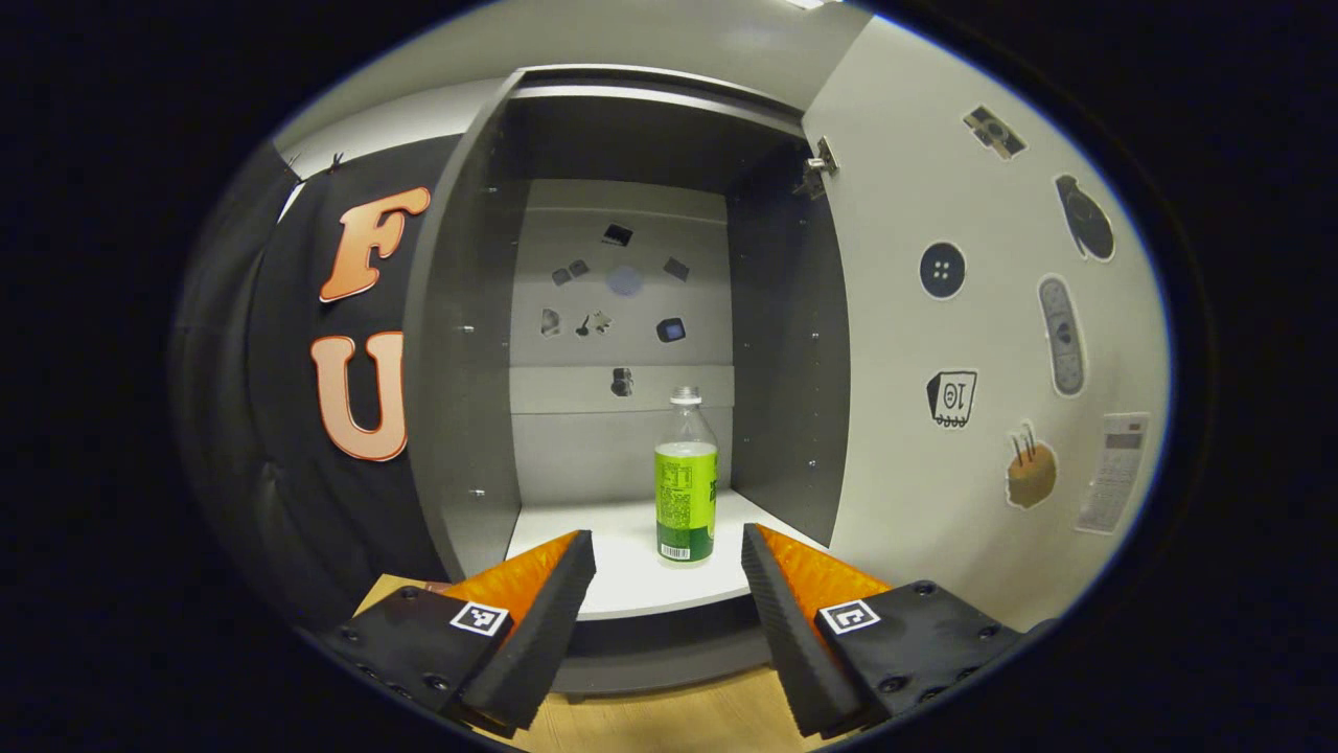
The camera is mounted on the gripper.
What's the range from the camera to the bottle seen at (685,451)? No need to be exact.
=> 30 centimeters
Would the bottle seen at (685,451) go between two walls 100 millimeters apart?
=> yes
